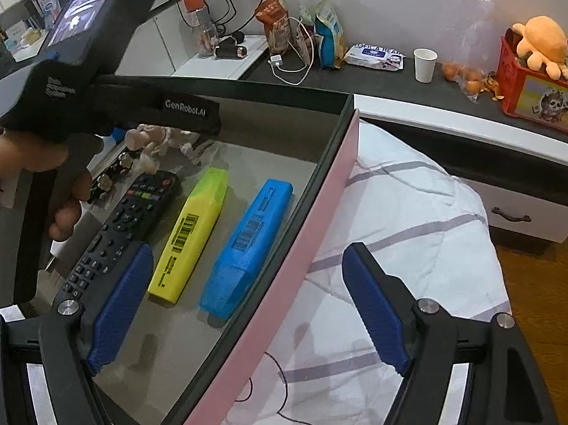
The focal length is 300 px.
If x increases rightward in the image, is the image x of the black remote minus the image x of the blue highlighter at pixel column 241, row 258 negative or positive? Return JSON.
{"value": "negative"}
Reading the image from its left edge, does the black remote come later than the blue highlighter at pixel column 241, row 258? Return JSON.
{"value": "no"}
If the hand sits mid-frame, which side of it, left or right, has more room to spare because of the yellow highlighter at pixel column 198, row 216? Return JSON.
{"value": "right"}
